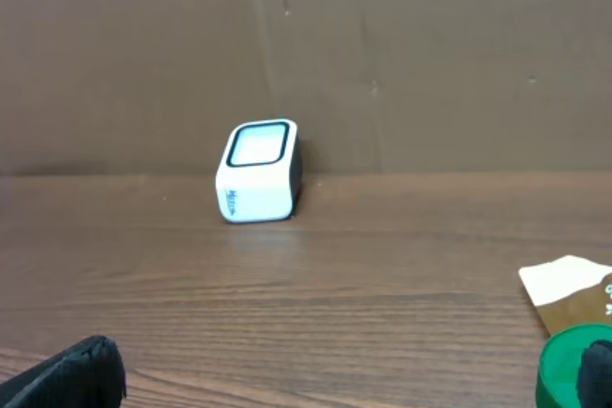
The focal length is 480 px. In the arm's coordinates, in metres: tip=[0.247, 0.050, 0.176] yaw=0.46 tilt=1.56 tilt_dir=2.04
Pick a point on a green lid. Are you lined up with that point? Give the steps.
Green lid: at (555, 392)
Spot straight below the gripper: below the image
Offset right in the image ≈ 0.073 m
Offset up in the image ≈ 0.075 m
Image right, in the arm's axes = (cos(yaw), sin(yaw)) = (cos(0.46), sin(0.46)) = (0.896, 0.444)
Image up, in the arm's axes = (-sin(yaw), cos(yaw)) = (-0.444, 0.896)
Move = offset right * image right + offset up * image up = 0.073 * (0.896, 0.444) + 0.075 * (-0.444, 0.896) = (0.032, 0.100) m
Target = tip + move = (0.247, 0.050) + (0.032, 0.100) = (0.279, 0.150) m
Length of the move = sqrt(0.032^2 + 0.100^2) = 0.105 m
Lined up (within 0.02 m)? 0.105 >= 0.02, so no
